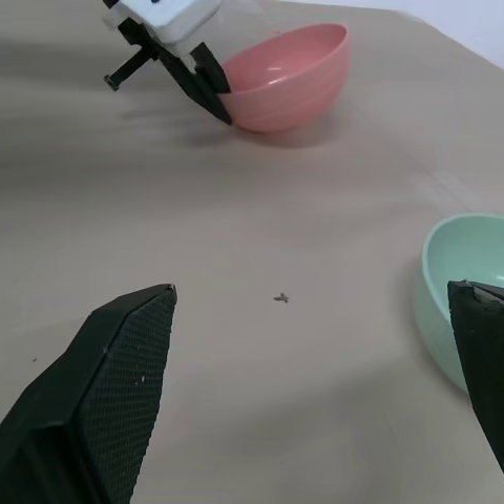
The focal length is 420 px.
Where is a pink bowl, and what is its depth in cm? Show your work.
Location: (302, 76)
Endpoints: (224, 103), (348, 59)
Apparent size = √((348 - 224)² + (103 - 59)²) = 132 px
Real size ≈ 10.5 cm
Depth = focal length × real size / apparent size = 420 × 10.5 / 132 = 33.4 cm
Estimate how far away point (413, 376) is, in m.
0.219
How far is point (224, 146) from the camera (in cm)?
34.6
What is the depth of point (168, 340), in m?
0.096
